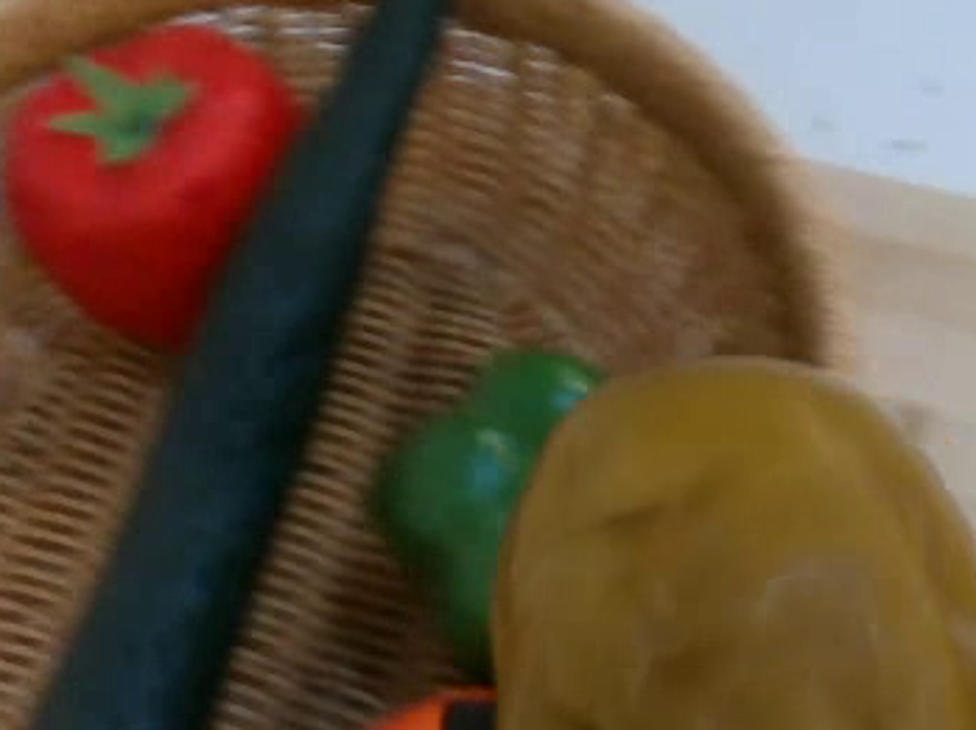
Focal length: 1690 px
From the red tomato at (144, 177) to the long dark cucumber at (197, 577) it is 10cm.
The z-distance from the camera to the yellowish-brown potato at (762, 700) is 14cm.
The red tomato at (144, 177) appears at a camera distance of 40cm.
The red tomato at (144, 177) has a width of 6cm.
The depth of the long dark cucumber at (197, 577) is 37cm.
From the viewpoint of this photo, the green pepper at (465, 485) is 33cm away.
